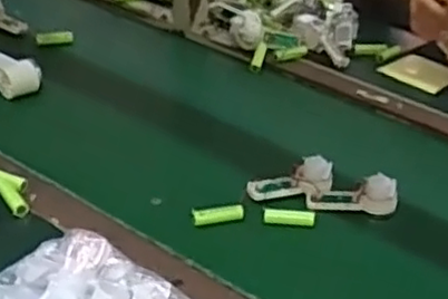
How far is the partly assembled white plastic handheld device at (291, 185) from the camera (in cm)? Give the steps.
Opposite edges: (247, 183), (333, 174)
True size ≈ 9.0 cm
Size in the image = √((333 - 247)² + (183 - 174)²) = 86 px
Focal length ≈ 740 px
Distance = focal length × true size / size in the image = 740 × 9.0 / 86 = 77.4 cm
